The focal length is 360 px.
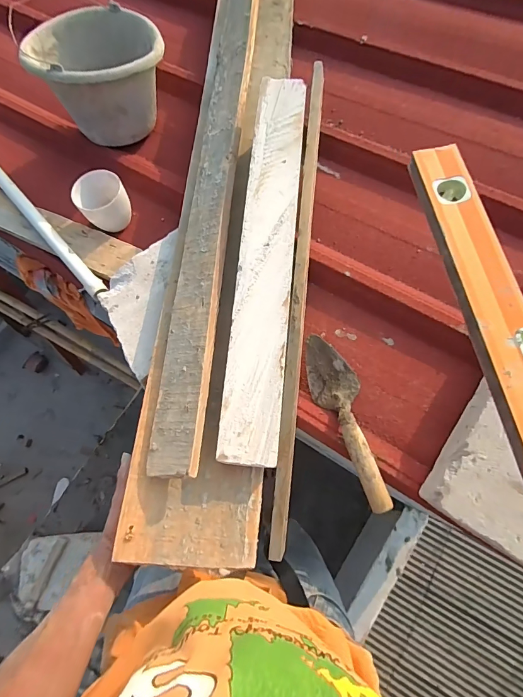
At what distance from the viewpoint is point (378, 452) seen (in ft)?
1.837

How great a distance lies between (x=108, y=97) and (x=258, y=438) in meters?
0.707

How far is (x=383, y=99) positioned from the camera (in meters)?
0.782

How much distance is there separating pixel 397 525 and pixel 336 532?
0.264 metres

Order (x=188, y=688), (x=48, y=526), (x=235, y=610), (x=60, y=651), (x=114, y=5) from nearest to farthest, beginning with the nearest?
(x=188, y=688) < (x=235, y=610) < (x=60, y=651) < (x=114, y=5) < (x=48, y=526)

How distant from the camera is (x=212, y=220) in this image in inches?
22.31

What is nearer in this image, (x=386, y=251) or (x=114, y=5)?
(x=386, y=251)

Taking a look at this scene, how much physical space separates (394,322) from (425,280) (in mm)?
108

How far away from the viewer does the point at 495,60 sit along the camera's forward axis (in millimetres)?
767

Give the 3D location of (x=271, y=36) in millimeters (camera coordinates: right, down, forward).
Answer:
(22, -703, 815)

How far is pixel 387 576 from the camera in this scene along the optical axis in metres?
1.005

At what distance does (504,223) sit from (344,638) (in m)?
0.701

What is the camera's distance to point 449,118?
2.422 ft

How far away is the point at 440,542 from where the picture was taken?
979 mm

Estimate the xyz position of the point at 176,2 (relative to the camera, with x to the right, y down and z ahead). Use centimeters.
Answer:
(-27.0, -110.2, 115.4)

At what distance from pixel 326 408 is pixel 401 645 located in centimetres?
78.7

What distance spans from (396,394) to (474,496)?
0.582 ft

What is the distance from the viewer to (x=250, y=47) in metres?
0.707

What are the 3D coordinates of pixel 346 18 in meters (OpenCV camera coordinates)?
(0.197, -0.759, 0.833)

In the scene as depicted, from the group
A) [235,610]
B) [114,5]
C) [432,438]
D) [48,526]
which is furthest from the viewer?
[48,526]

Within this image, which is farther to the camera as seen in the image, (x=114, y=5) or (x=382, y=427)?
(x=114, y=5)

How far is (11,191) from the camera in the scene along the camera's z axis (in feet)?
2.523
